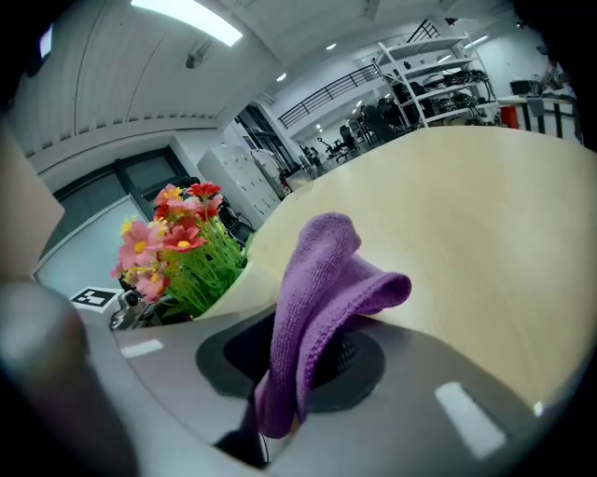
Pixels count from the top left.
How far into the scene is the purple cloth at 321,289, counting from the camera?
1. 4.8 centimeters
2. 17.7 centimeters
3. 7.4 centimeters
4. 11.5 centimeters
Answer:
3.
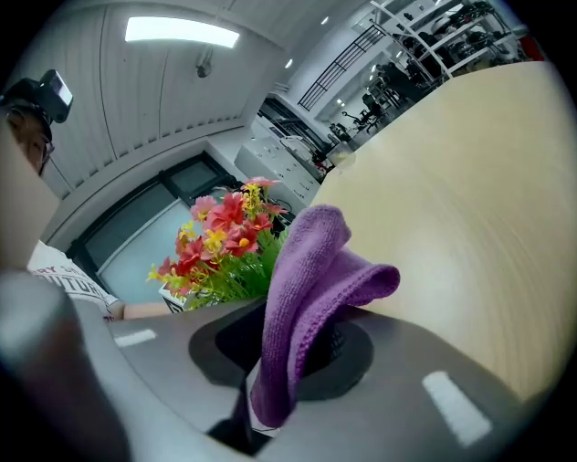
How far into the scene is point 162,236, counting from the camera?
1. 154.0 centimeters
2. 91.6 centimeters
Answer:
1.
